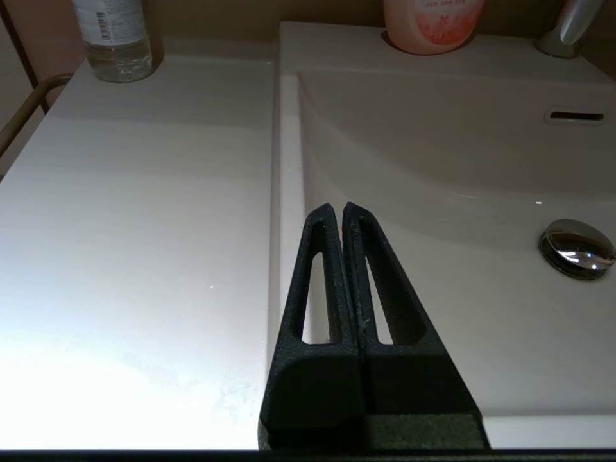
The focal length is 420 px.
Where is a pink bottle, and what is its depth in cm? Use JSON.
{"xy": [430, 24], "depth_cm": 40.1}
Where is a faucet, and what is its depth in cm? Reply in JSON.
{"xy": [556, 43], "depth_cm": 44.3}
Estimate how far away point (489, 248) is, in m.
0.42
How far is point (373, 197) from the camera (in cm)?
41.9
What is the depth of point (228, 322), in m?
0.27
